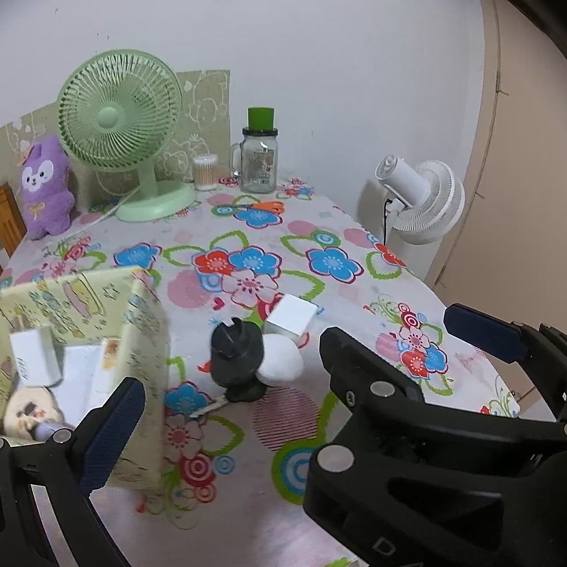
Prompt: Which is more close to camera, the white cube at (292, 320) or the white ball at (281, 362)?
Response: white ball

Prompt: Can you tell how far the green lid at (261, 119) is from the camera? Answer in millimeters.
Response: 429

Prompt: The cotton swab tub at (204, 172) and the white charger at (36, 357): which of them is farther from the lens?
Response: cotton swab tub

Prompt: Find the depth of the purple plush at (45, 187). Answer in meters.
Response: 0.389

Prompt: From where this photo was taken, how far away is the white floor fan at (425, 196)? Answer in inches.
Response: 23.6

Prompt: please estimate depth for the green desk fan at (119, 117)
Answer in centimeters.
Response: 28.4

